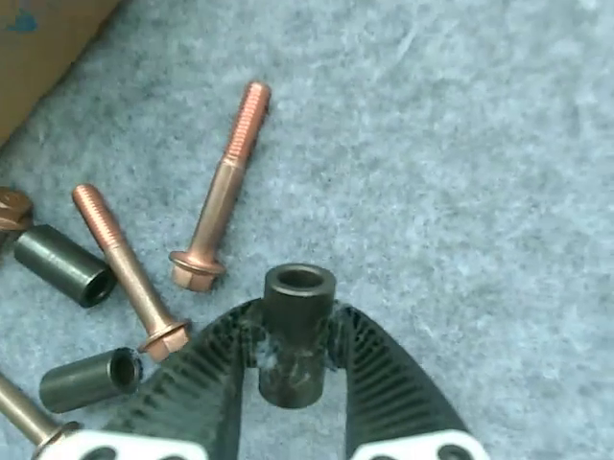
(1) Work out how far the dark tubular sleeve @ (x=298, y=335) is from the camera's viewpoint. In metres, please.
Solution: around 0.108 m
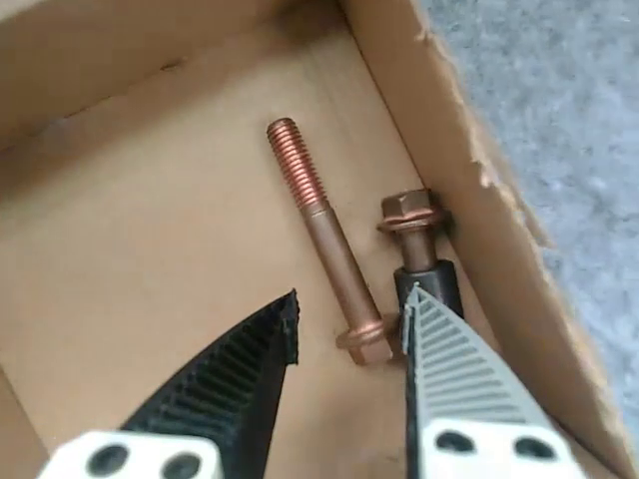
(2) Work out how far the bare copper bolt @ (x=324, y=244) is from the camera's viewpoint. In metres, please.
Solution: around 0.139 m
